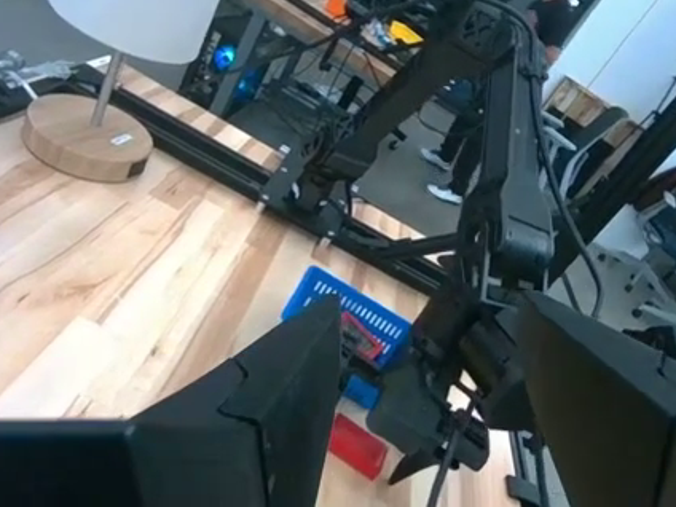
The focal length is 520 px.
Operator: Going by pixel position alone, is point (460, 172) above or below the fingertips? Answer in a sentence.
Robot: In the 2D image, point (460, 172) is above the fingertips.
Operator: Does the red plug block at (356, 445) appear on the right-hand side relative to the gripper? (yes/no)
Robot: no
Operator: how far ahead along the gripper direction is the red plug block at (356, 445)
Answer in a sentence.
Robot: The approach-axis offset between the TCP and the red plug block at (356, 445) is 29.7 cm.
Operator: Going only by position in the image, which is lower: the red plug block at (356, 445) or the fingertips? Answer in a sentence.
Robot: The red plug block at (356, 445) is lower in the image.
